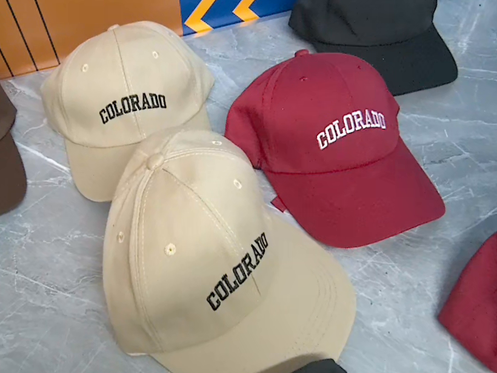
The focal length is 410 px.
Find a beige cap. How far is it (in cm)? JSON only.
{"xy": [130, 88], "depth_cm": 45.7}
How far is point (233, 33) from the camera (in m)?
0.644
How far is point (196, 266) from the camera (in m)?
0.319
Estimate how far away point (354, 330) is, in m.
0.365
